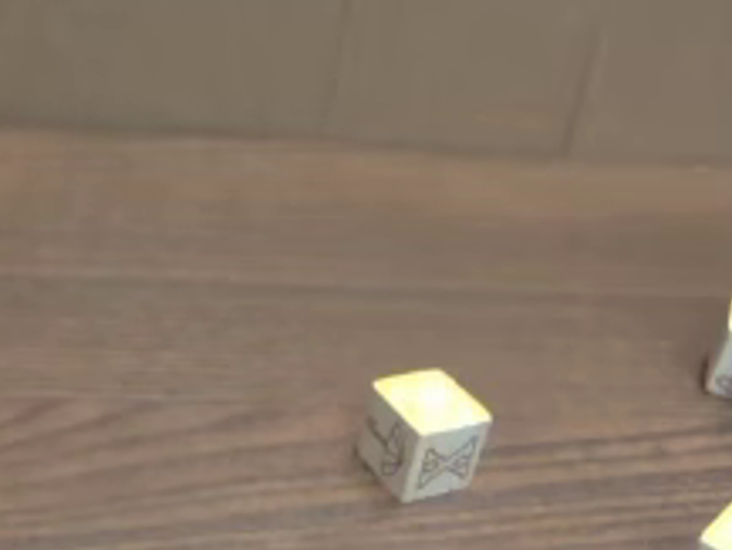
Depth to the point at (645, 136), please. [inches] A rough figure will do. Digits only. 28
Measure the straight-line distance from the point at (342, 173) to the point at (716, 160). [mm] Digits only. 250
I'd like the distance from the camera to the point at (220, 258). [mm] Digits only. 506
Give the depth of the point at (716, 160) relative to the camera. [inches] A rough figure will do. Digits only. 29
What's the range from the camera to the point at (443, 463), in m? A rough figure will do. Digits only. 0.38
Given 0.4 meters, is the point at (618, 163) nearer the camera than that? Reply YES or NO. NO
